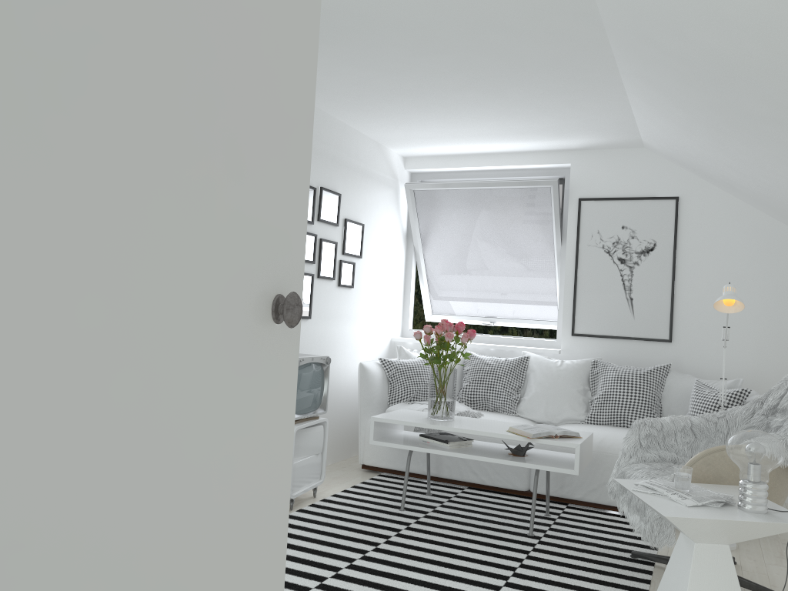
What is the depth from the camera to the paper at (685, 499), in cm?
254.5
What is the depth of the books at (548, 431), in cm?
374.5
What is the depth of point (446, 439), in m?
4.035
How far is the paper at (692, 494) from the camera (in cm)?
254.5
